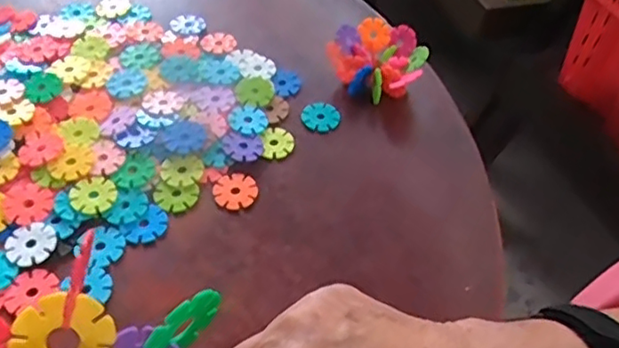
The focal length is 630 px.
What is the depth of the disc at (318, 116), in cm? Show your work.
Endpoints: (300, 118), (341, 118)
Actual size ≈ 3.4 cm
Apparent size = 341 − 300 = 41 px
Distance = focal length × actual size / apparent size = 630 × 3.4 / 41 = 52.2 cm
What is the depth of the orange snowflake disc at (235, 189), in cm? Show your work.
Endpoints: (212, 191), (258, 191)
Actual size ≈ 3.5 cm
Apparent size = 258 − 212 = 46 px
Distance = focal length × actual size / apparent size = 630 × 3.5 / 46 = 47.9 cm
